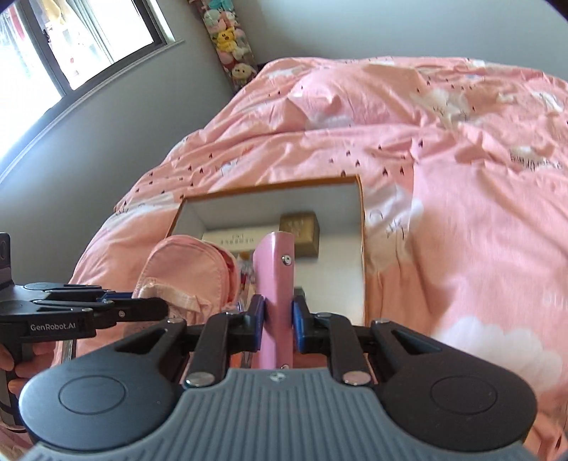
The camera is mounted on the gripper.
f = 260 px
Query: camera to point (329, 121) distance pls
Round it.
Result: Around 63 centimeters.
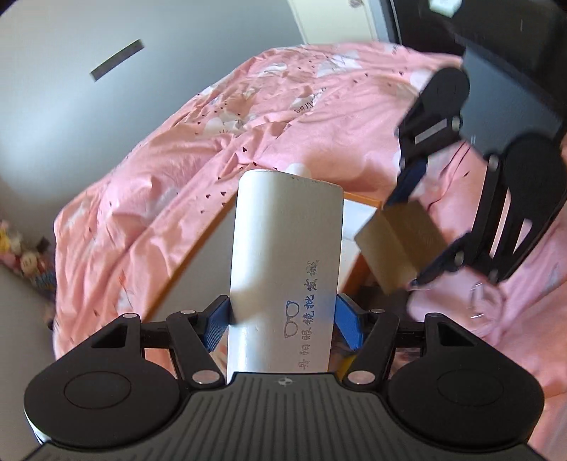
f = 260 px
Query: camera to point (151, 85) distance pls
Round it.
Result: Around 156 centimeters.
